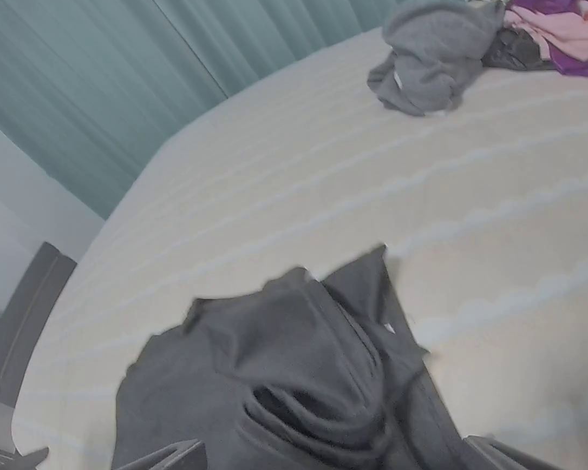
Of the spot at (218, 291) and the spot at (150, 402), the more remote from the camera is the spot at (218, 291).
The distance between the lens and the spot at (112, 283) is 0.521 m.
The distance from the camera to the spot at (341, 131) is 0.411 m.
